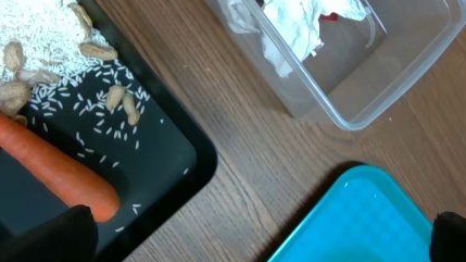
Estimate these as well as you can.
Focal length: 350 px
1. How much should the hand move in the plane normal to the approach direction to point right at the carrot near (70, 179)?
5.8 inches to the left, 3.8 inches down
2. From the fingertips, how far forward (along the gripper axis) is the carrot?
approx. 5.5 inches
